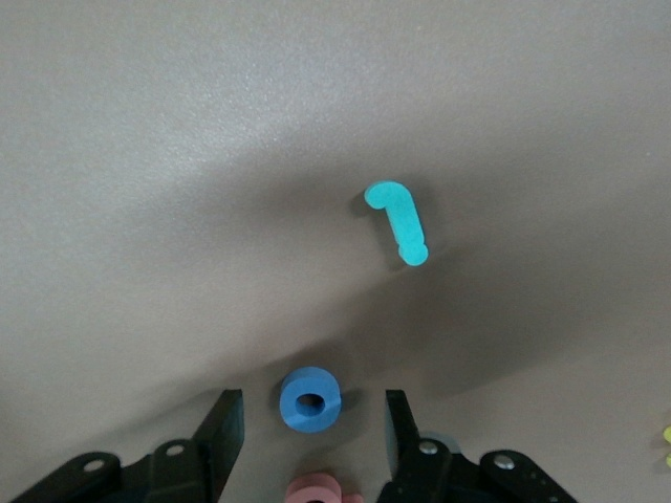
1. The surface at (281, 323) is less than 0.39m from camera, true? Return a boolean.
true
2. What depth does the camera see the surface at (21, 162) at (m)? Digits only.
0.138
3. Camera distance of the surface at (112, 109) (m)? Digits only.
0.136
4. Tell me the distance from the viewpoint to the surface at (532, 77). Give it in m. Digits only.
0.142
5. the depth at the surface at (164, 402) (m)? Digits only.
0.161
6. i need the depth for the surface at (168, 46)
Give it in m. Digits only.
0.132
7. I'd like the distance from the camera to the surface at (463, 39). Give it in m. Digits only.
0.138
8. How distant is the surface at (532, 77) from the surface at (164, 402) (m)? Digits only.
0.185
